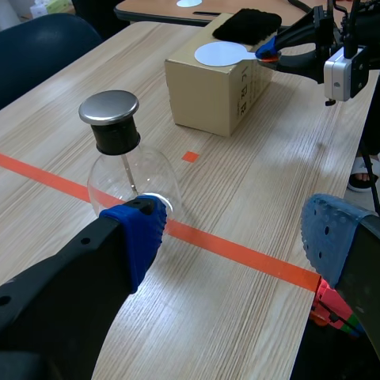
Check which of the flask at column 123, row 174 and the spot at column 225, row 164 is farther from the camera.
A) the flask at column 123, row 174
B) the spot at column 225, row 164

B)

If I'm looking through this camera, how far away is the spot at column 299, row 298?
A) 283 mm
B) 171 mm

A)

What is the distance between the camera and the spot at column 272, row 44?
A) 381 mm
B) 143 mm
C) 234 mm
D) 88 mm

A)

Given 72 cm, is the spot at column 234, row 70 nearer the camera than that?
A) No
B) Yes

B)

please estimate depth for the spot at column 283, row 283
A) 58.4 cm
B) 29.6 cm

B)

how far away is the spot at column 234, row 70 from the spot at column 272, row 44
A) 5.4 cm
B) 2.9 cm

A)

